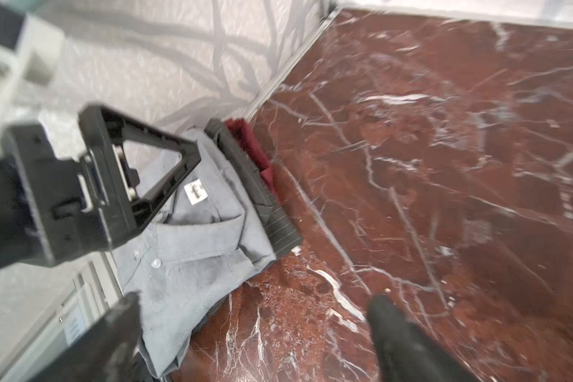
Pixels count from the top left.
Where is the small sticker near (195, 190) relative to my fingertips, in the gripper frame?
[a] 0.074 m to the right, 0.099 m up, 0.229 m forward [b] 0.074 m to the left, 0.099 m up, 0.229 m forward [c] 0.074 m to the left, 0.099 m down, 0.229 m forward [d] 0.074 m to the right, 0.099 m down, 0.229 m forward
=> [c]
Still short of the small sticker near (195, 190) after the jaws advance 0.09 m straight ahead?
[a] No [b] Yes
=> [b]
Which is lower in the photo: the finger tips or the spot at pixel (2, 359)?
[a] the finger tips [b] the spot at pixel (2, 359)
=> [b]
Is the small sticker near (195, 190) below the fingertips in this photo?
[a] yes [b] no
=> [b]
